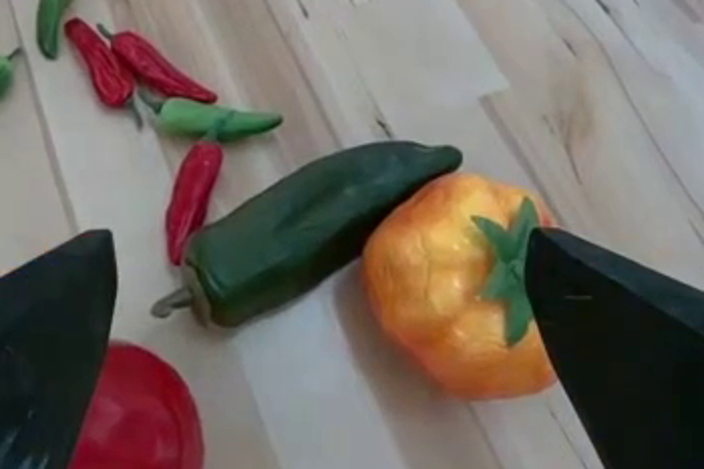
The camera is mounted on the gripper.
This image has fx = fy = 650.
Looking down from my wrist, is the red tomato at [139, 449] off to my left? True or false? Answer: true
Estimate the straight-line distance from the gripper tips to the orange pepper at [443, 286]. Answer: 12.2cm
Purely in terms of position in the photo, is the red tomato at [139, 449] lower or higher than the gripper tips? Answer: lower
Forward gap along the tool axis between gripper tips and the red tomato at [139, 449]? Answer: 5.2cm
